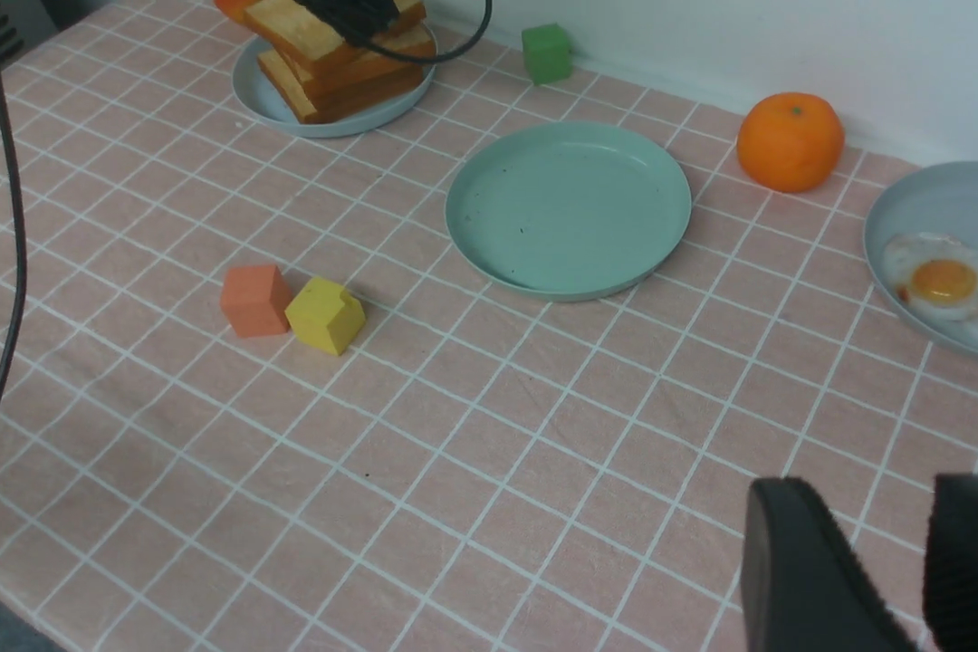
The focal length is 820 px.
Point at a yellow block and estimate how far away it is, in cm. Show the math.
Location: (324, 311)
Edge pixels: (297, 295), (353, 338)
Size in pixels = √((353 − 297)² + (338 − 295)²) = 71 px
True size ≈ 4.7 cm
Distance = focal length × true size / size in pixels = 820 × 4.7 / 71 = 54.3 cm
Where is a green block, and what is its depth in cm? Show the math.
Location: (545, 39)
Edge pixels: (524, 58), (571, 49)
Size in pixels = √((571 − 524)² + (58 − 49)²) = 48 px
True size ≈ 4.0 cm
Distance = focal length × true size / size in pixels = 820 × 4.0 / 48 = 68.3 cm
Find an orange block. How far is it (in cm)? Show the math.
Location: (255, 291)
Edge pixels: (220, 304), (291, 298)
Size in pixels = √((291 − 220)² + (304 − 298)²) = 71 px
True size ≈ 4.7 cm
Distance = focal length × true size / size in pixels = 820 × 4.7 / 71 = 54.3 cm
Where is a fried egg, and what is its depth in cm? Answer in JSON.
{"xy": [947, 277], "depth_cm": 55.5}
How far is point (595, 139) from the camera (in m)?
0.673
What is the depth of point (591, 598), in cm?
45.6
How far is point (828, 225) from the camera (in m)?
0.614
